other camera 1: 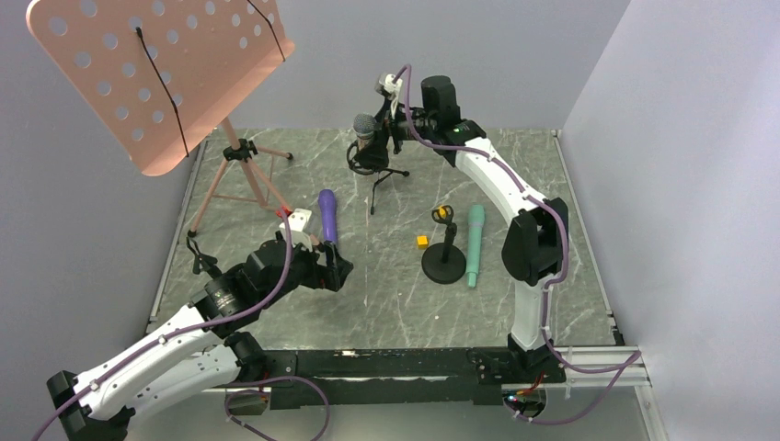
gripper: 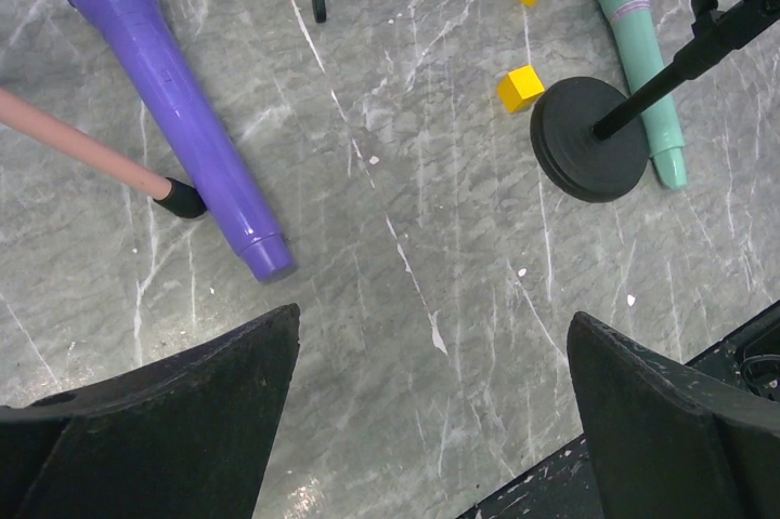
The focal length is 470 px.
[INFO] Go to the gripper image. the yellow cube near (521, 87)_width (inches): 1.4
